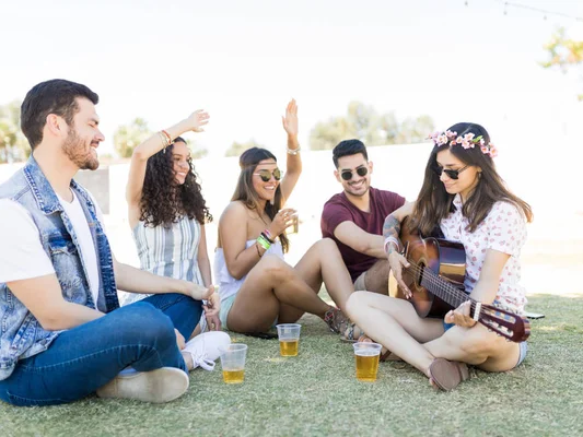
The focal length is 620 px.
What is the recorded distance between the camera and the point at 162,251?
4182 mm

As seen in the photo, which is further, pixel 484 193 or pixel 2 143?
pixel 2 143

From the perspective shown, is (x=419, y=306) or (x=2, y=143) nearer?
(x=419, y=306)

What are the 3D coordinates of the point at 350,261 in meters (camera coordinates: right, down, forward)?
(0.45, 0.33, 4.73)

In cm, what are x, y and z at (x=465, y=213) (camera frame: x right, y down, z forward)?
(96, -3, 339)

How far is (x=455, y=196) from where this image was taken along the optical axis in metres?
3.60

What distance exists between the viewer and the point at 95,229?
305cm

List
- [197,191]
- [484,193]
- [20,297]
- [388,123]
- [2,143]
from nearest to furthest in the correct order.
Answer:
[20,297], [484,193], [197,191], [2,143], [388,123]

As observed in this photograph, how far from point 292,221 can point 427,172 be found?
1.06 m

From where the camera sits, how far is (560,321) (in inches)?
189

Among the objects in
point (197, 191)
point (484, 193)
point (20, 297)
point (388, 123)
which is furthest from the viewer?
point (388, 123)

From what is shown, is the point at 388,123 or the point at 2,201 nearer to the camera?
the point at 2,201

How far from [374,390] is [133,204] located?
7.00 feet

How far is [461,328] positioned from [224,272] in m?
2.14

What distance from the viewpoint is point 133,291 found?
135 inches

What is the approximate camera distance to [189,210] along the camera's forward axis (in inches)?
174

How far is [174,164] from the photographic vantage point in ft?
14.3

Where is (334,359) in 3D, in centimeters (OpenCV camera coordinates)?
(26, 86, 374)

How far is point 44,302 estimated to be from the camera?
254cm

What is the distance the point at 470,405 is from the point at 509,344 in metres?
0.48

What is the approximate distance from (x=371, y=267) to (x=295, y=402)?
1871mm

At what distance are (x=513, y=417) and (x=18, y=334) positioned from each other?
2.14 metres

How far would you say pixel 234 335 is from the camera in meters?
4.56
